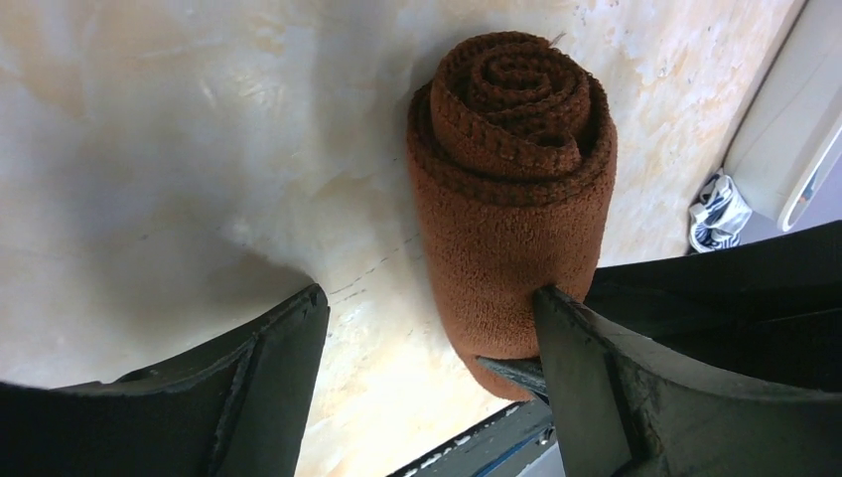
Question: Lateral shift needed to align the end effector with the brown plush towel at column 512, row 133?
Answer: right by 2.3 centimeters

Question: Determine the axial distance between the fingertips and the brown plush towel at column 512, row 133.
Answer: 1.6 centimeters

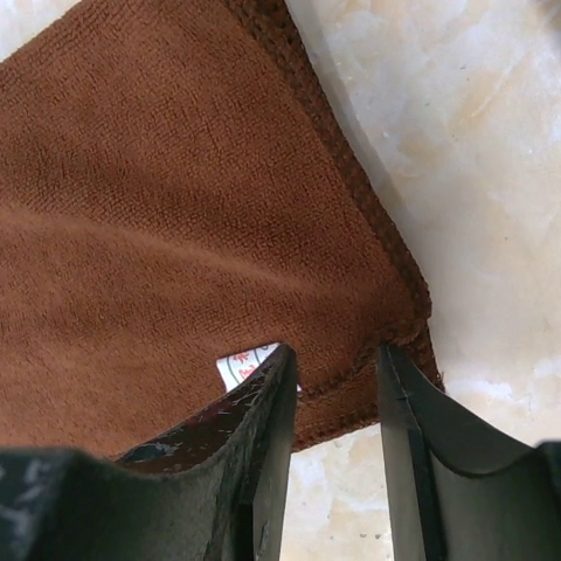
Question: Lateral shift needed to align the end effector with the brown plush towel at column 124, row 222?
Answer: left by 6.8 centimeters

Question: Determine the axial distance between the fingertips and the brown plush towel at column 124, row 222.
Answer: 3.7 centimeters

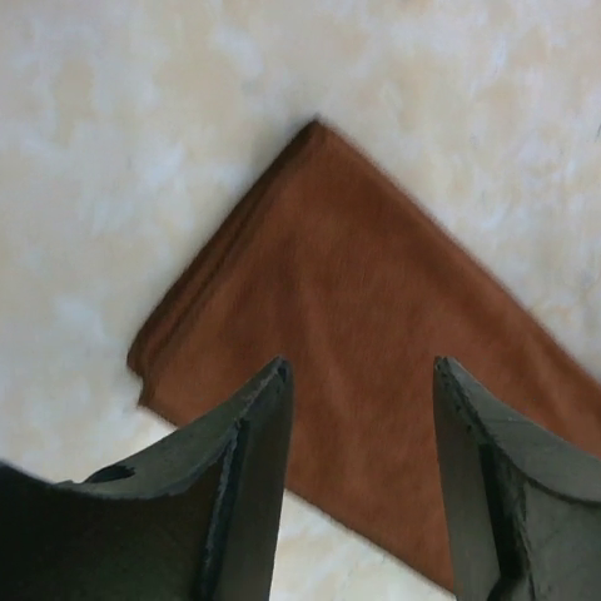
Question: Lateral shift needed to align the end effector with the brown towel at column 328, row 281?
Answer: left by 1.6 centimeters

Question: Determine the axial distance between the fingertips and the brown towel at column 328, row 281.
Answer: 9.3 centimeters

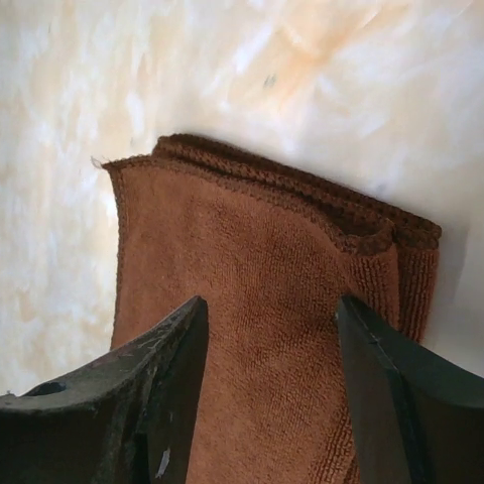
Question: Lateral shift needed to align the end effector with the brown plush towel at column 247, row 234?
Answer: left by 1.2 centimeters

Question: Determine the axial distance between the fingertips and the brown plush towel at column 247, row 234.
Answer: 3.7 centimeters

